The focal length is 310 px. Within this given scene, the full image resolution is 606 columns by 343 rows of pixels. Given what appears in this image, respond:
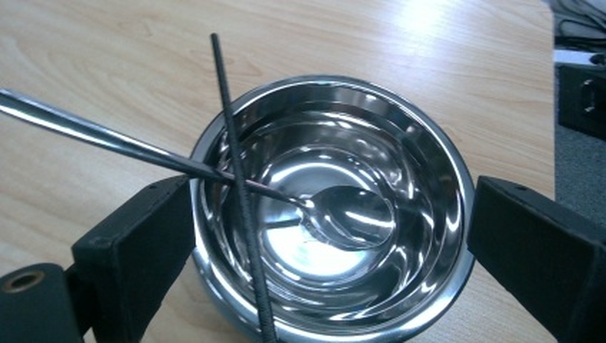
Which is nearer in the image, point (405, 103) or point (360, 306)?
point (360, 306)

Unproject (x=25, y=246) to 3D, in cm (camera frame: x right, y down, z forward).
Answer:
(-15.2, 4.1, 16.9)

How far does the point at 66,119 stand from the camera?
0.113 metres

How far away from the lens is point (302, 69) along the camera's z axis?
246 mm

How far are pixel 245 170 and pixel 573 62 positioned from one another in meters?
1.544

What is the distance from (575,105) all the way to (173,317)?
4.664 feet

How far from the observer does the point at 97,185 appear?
188mm

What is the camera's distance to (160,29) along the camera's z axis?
256 mm

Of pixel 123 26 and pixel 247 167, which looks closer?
pixel 247 167

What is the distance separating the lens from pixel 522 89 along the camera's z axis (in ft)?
0.831

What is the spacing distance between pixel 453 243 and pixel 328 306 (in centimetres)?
6.4

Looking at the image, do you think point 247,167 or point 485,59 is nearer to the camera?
point 247,167

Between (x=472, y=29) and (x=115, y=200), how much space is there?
0.324 metres

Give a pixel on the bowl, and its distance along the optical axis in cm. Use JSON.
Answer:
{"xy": [430, 143], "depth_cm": 16.4}

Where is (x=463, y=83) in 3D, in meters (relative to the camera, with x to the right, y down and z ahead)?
(0.131, -0.071, 0.252)

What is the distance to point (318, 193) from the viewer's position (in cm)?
17.7

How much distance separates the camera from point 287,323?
0.390 feet

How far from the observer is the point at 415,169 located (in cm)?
17.4
